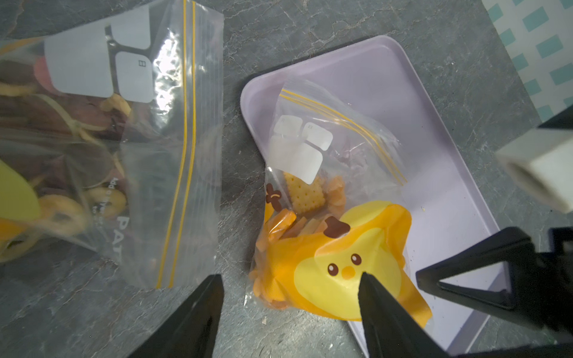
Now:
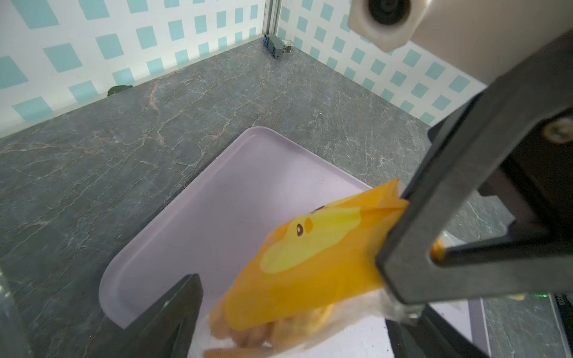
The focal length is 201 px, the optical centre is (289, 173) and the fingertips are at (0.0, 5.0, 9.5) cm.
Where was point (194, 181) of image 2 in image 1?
[319, 57]
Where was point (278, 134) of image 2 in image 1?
[407, 59]
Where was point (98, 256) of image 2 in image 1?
[239, 71]
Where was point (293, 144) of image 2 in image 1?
[415, 77]
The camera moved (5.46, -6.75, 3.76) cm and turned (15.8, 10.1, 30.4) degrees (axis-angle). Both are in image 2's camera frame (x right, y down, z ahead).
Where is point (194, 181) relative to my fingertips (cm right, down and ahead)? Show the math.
In image 1: (319, 57)
Lens distortion: small, but non-square pixels can throw off triangulation
Depth by eye ≈ 24.4 cm
Right of the camera = (x − centre x) × depth / focal length = (194 − 289) × 24.4 / 201 = -11.5 cm
Down from the camera = (y − centre y) × depth / focal length = (181 − 173) × 24.4 / 201 = 1.0 cm
From the fingertips = (right, down, depth) − fingertips = (-11.5, 1.0, 24.4) − (0.0, 5.0, 9.5) = (-11.5, -4.0, 14.9) cm
Would the fingertips close on that exact spot? no
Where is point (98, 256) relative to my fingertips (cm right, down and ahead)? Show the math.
In image 1: (239, 71)
Lens distortion: small, but non-square pixels can throw off triangulation
Depth by eye ≈ 19.0 cm
Right of the camera ≈ -18.2 cm
Down from the camera ≈ 7.4 cm
From the fingertips = (right, down, depth) − fingertips = (-18.2, 7.4, 19.0) − (0.0, 5.0, 9.5) = (-18.2, 2.4, 9.5) cm
Would the fingertips close on that exact spot? no
